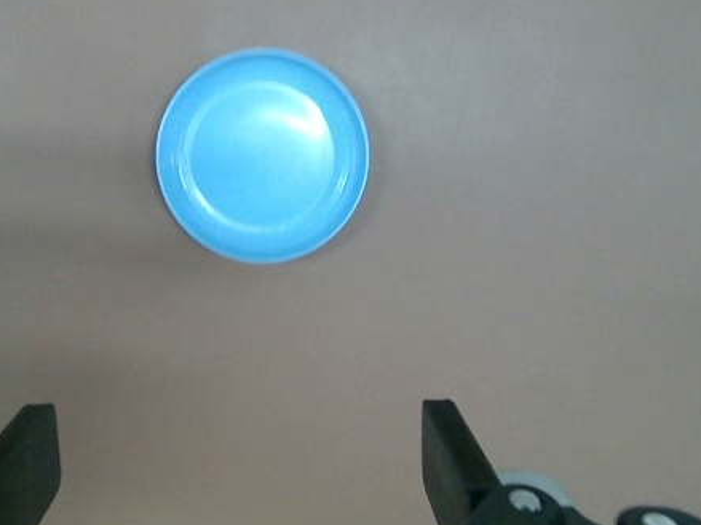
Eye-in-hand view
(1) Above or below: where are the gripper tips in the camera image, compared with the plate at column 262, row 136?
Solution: below
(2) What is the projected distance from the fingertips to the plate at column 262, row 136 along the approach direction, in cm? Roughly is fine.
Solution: 43 cm
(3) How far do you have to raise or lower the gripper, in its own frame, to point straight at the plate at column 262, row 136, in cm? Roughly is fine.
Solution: 6 cm up
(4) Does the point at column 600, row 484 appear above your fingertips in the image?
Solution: no
